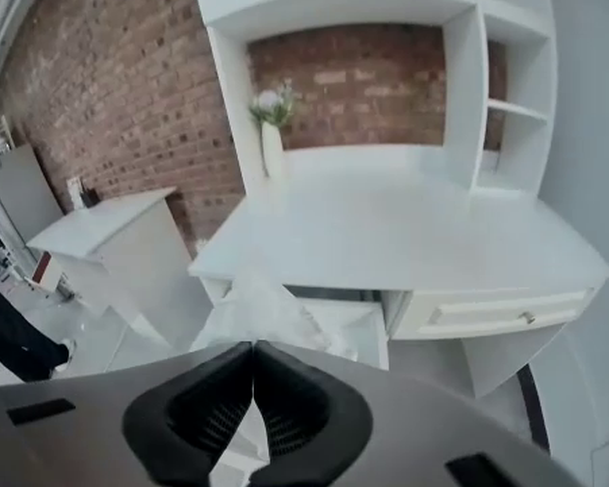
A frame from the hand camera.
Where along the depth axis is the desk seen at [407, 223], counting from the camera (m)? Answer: 0.446 m
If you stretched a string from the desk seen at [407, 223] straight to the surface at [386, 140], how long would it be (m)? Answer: 0.488 m
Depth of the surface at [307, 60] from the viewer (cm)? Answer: 59.8 cm
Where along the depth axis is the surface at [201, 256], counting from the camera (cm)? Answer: 38.2 cm
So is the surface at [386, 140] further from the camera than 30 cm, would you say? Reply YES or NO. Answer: YES
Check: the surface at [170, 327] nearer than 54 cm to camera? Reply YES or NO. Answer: NO
